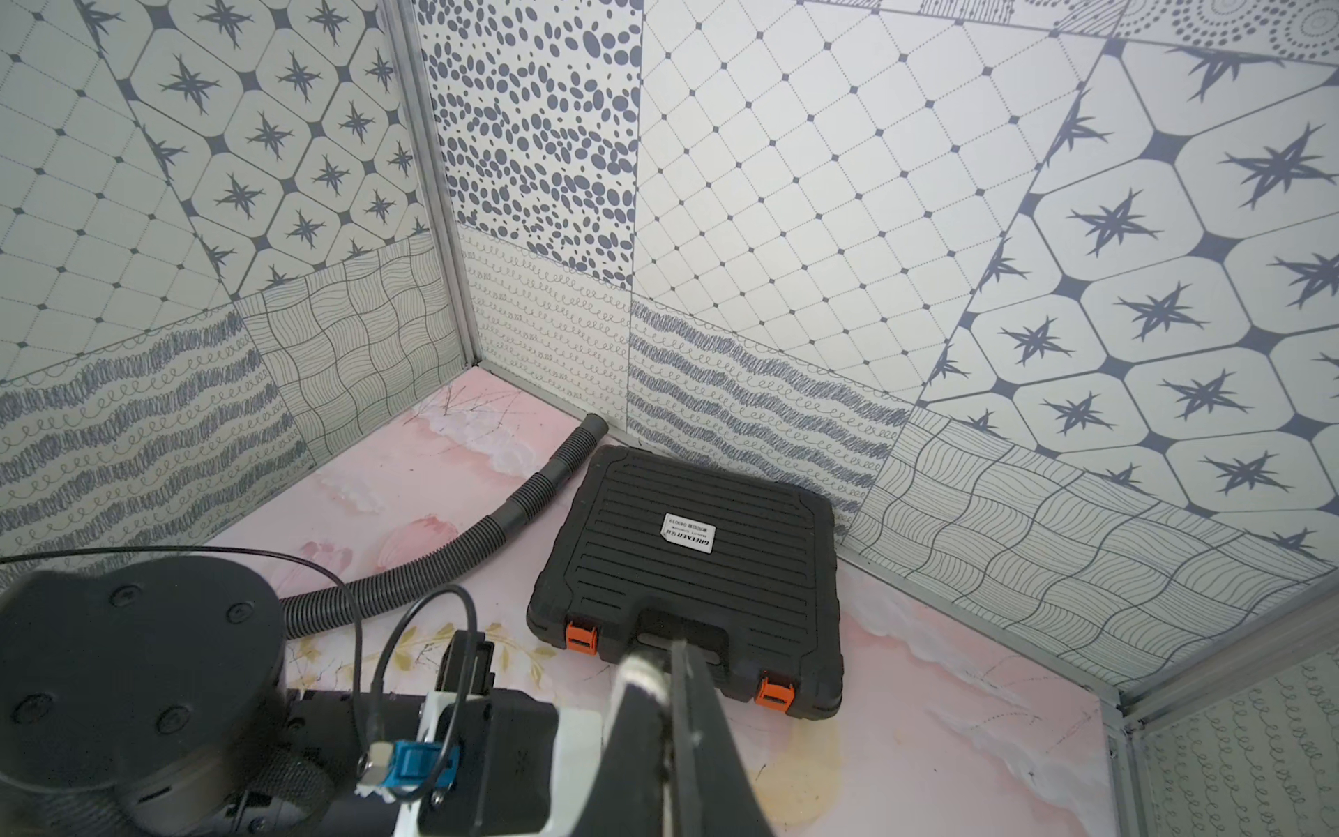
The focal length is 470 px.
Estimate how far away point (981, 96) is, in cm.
40.0
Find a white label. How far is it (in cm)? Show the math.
Position in the image: (681, 530)
Endpoints: (662, 526), (714, 540)
Apparent size = √((714 - 662)² + (540 - 526)²) = 54 px
Physical size ≈ 7.0 cm
Distance from the camera = focal length × physical size / apparent size = 470 × 7.0 / 54 = 60.9 cm
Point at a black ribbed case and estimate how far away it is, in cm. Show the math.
Position in the image: (746, 600)
Endpoints: (559, 532), (837, 613)
Apparent size = √((837 - 559)² + (613 - 532)²) = 290 px
Physical size ≈ 36.0 cm
Distance from the camera = focal length × physical size / apparent size = 470 × 36.0 / 290 = 58.3 cm
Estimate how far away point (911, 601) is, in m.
0.671
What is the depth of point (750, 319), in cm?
62.8
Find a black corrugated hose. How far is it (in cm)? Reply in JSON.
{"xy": [314, 612], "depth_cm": 55.0}
